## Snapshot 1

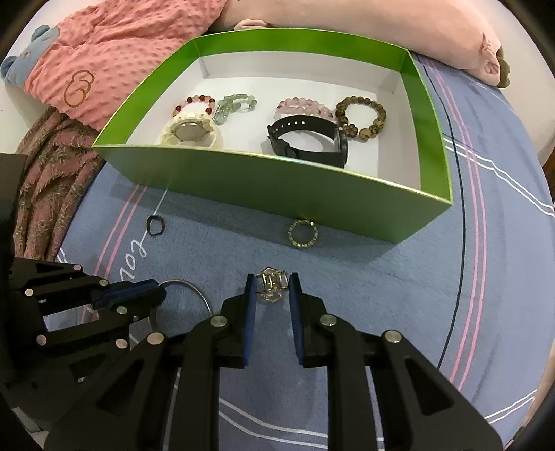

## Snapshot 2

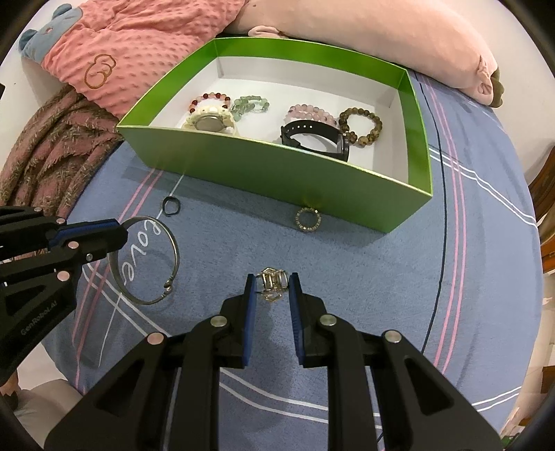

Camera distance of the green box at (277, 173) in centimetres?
15.7 cm
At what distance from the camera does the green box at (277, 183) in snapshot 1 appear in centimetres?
12.2 cm
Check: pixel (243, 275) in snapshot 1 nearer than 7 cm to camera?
no
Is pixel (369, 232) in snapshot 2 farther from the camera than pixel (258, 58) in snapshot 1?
no
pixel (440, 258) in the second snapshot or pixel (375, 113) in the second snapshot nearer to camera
pixel (440, 258) in the second snapshot
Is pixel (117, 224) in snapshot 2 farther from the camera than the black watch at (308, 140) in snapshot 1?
no
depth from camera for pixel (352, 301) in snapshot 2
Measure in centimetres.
16.2 cm
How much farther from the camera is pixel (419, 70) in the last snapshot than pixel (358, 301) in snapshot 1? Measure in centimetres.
15.1 cm
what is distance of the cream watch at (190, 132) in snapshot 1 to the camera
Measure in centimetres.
18.6 cm
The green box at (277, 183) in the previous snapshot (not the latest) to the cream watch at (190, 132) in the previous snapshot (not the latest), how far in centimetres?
12.7 cm
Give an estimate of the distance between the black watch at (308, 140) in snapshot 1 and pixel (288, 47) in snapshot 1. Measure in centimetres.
13.8 cm
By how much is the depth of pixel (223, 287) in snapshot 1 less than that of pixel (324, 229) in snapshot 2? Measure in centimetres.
3.1 cm
